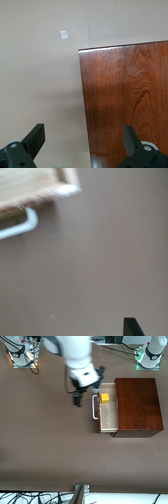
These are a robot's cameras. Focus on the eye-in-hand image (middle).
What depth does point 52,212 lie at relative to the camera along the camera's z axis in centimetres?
52.4

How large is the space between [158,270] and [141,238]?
98 mm

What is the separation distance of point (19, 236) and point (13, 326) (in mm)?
209

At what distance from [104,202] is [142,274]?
0.207 metres

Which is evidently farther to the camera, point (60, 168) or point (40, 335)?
point (40, 335)

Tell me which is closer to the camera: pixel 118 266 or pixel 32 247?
pixel 32 247

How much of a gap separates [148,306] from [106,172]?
1.159 feet

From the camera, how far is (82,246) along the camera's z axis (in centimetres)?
54.8

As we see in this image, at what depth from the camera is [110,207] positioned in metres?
0.555

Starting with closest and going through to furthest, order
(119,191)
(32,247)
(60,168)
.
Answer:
(60,168) < (32,247) < (119,191)

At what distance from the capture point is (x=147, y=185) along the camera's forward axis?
22.45 inches

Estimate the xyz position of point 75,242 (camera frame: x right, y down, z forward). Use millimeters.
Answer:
(-19, -24, 544)

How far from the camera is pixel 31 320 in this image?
1.759 ft

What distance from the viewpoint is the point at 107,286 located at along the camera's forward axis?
57.1 cm

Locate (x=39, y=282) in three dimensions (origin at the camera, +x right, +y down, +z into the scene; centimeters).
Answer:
(-10.3, 7.0, 53.3)

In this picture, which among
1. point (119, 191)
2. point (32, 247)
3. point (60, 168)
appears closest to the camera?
point (60, 168)

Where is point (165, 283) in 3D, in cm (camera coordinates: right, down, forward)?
(21.2, 8.1, 60.7)

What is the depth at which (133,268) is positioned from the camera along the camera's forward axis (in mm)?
583

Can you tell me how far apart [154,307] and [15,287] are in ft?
1.160

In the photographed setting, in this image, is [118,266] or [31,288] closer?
[31,288]

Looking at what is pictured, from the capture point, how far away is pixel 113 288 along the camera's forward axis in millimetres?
575

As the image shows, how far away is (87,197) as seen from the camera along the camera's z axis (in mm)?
540

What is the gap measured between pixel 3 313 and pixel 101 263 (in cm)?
25.5
